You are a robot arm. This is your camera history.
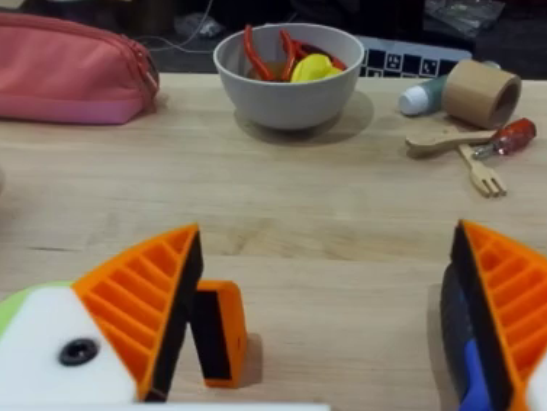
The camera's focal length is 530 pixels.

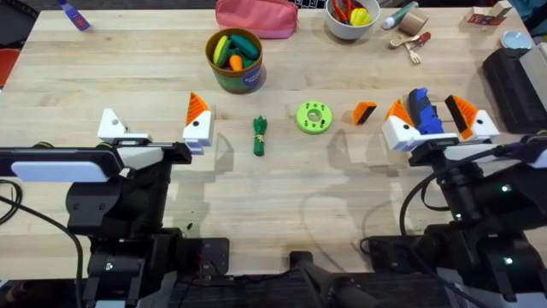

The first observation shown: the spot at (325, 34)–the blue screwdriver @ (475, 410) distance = 17.0 inches
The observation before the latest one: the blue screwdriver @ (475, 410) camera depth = 10.6 inches
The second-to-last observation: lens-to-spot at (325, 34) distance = 22.9 inches
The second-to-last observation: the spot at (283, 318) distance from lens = 14.2 inches
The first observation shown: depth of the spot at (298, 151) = 20.5 inches
